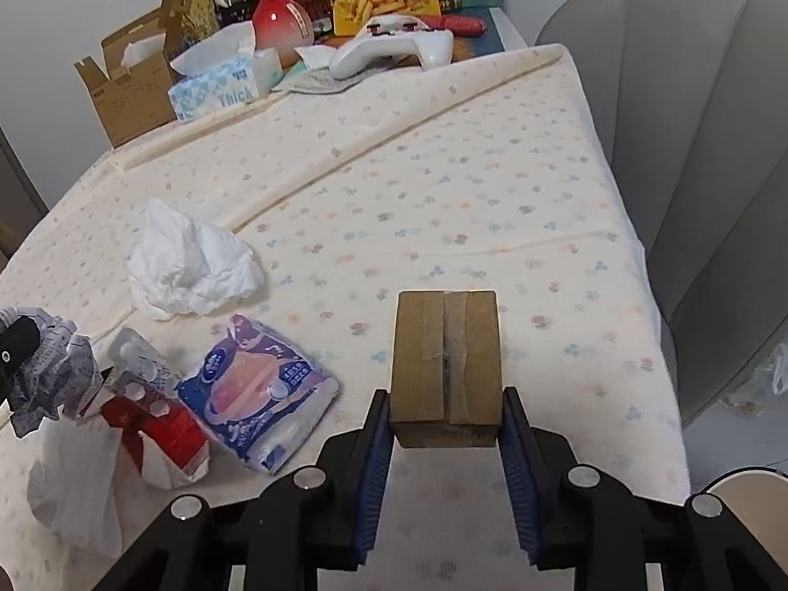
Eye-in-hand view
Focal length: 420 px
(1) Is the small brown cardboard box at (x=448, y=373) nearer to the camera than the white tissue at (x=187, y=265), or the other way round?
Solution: The small brown cardboard box.
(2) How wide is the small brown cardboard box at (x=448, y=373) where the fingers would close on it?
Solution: Looks like 3.1 centimeters.
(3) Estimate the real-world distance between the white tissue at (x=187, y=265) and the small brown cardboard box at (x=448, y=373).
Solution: Close to 17.1 centimeters.
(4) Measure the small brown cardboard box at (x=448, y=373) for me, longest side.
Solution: Approximately 4.7 centimeters.
